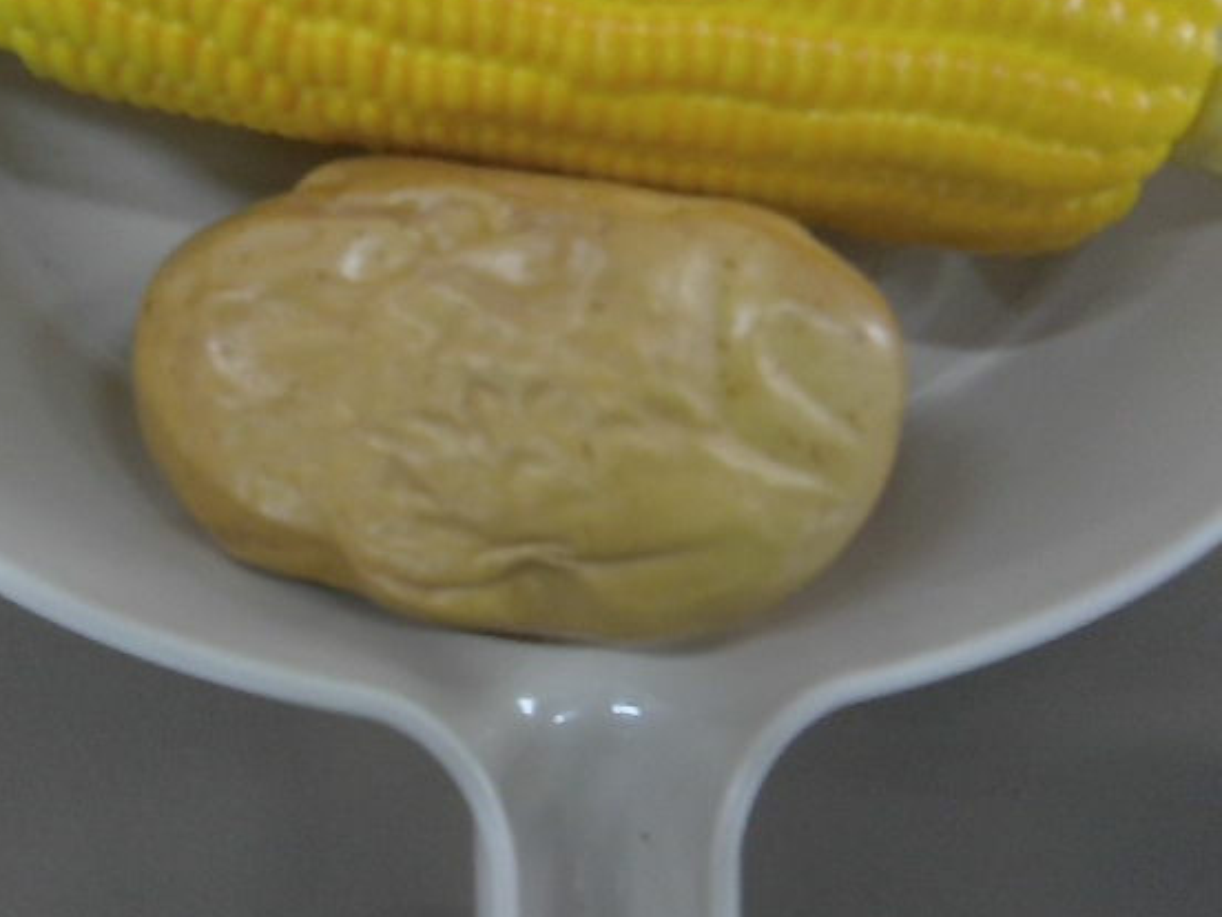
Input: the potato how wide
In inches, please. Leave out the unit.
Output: 2.3
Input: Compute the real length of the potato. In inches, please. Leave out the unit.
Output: 3.9
